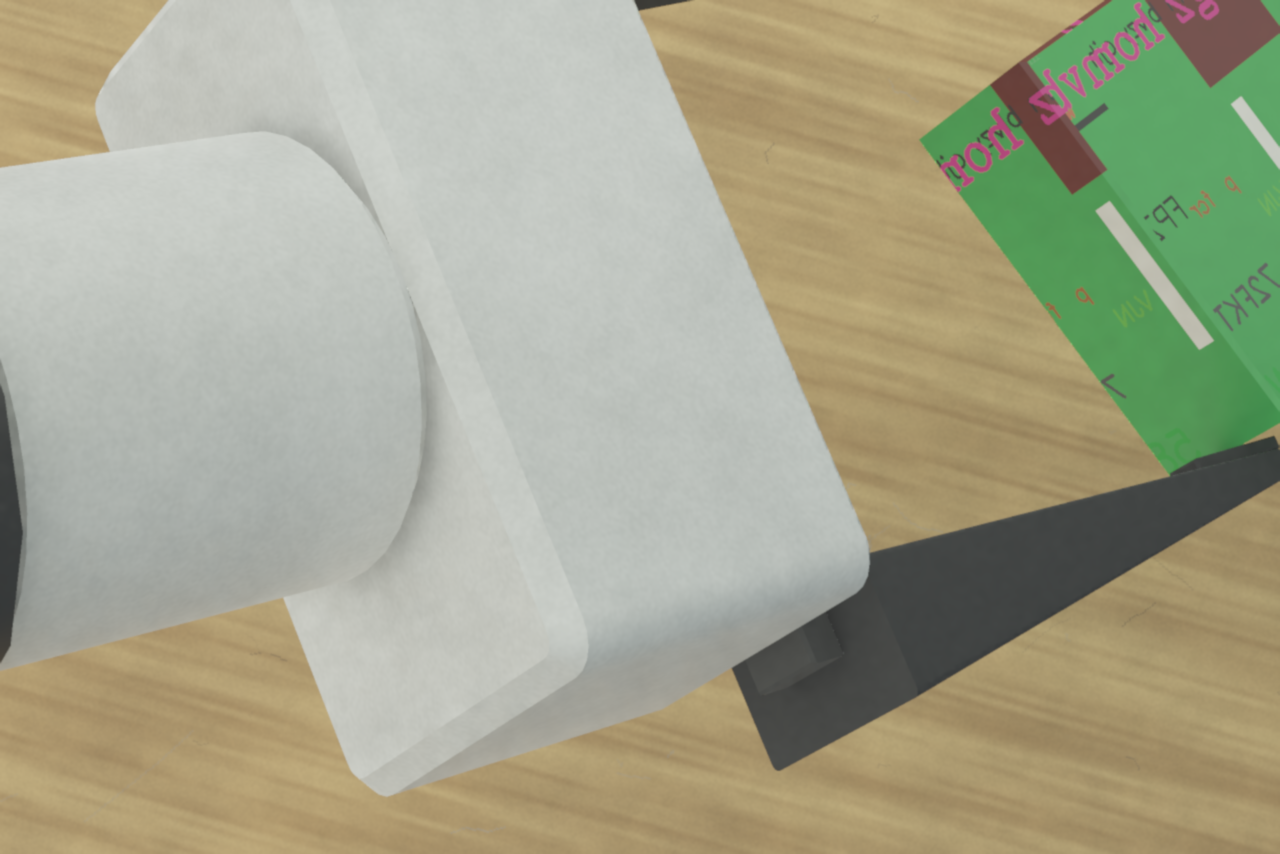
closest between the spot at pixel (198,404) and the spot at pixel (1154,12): The spot at pixel (198,404)
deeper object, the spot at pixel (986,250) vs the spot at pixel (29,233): The spot at pixel (986,250)
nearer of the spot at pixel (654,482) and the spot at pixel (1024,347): The spot at pixel (654,482)
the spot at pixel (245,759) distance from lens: 0.61 m
